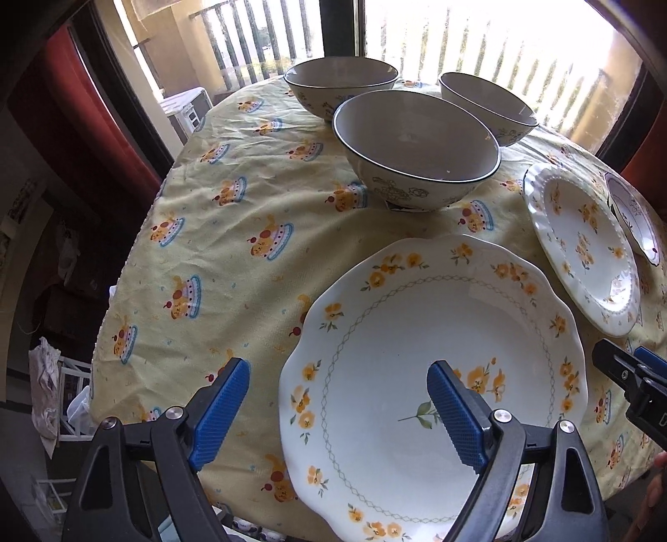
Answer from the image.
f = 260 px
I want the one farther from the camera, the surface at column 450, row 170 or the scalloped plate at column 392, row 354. the surface at column 450, row 170
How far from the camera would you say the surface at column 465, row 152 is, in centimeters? Depth: 16.9 centimeters.
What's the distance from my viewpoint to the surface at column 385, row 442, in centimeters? It's roughly 13.7 centimeters from the lens.
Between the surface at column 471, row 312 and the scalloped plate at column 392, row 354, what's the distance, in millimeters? They're about 67 millimeters apart.
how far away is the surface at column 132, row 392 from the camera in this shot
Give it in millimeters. It's roughly 152 millimeters from the lens.
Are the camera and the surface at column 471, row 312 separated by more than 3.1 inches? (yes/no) yes
